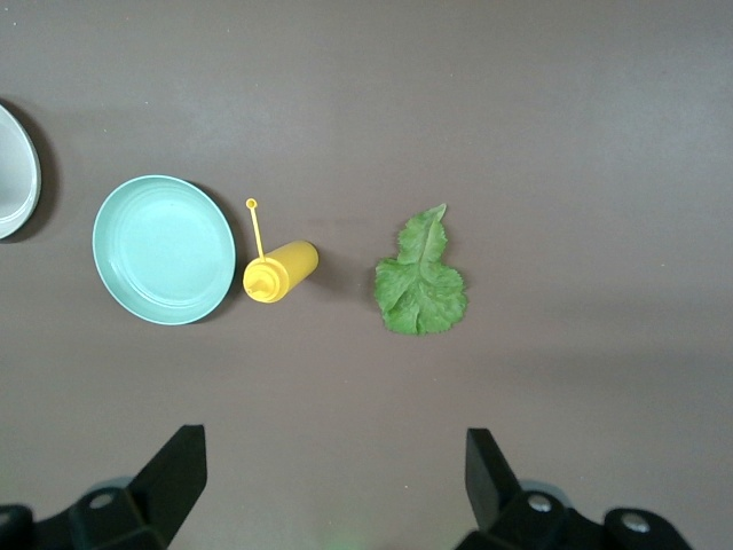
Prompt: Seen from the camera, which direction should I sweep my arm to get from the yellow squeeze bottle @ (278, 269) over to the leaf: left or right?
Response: right

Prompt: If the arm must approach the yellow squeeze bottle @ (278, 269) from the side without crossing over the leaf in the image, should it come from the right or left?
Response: left

